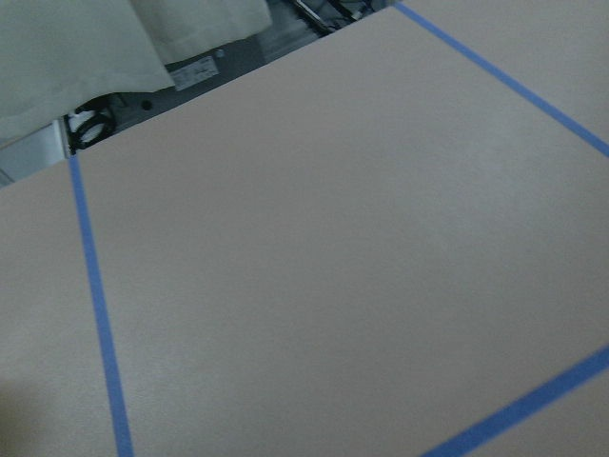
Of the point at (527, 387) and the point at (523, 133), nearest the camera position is the point at (527, 387).
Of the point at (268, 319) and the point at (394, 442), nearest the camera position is the point at (394, 442).
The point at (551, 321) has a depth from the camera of 272 mm.
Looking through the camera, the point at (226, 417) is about 285 mm away.
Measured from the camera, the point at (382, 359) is 282 mm away.
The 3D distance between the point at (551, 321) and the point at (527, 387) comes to 45 mm.
